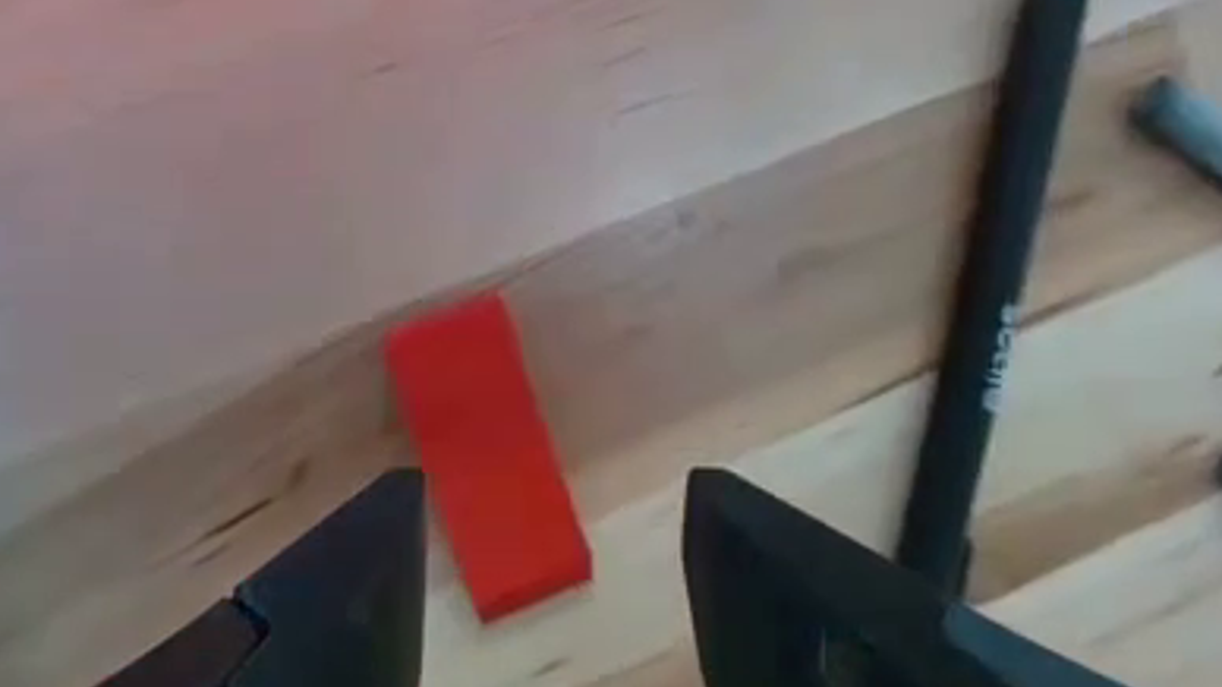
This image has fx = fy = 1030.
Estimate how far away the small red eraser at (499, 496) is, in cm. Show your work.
True span ≈ 4.9 cm
Edges: (439, 312), (534, 599)
Apparent span = √((534 - 439)² + (599 - 312)²) = 302 px
Depth = focal length × true span / apparent span = 1030 × 4.9 / 302 = 16.7 cm
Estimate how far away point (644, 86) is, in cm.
16.3
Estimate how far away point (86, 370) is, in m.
0.152
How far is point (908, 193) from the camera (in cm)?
17.3
